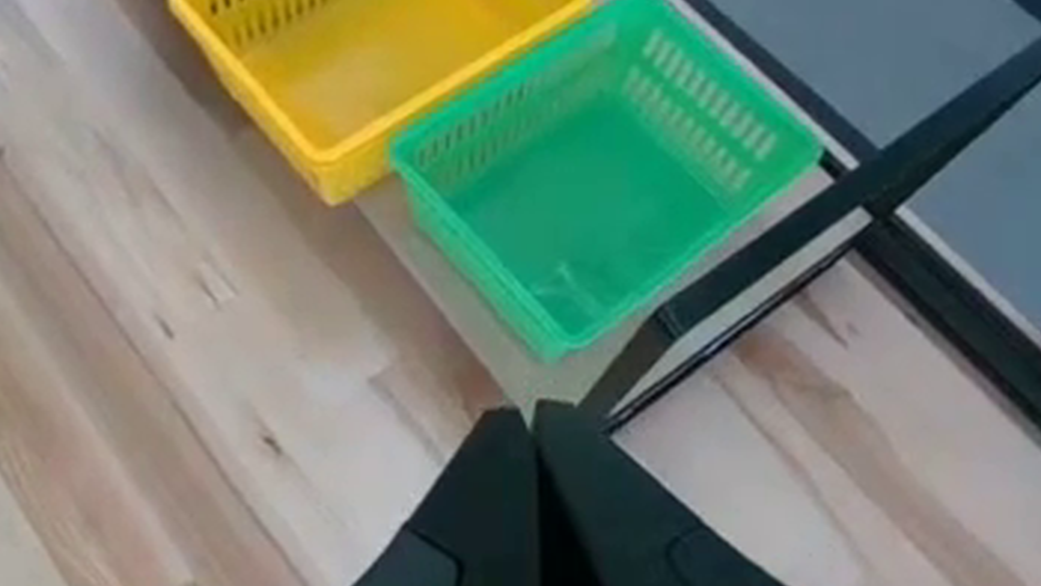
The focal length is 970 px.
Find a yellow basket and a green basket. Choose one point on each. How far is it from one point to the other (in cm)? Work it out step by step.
Yellow basket: at (352, 16), depth ≈ 49.0 cm
Green basket: at (617, 150), depth ≈ 46.8 cm
Offset in the image plane ≈ 14.8 cm
Depth offset = 49.0 - 46.8 = 2.2 cm
Total distance = sqrt(offset in the image plane^2 + depth offset^2) = sqrt(14.8^2 + 2.2^2) = 15.0 cm
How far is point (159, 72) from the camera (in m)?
0.52
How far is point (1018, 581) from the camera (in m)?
0.43
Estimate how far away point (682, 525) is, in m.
0.07
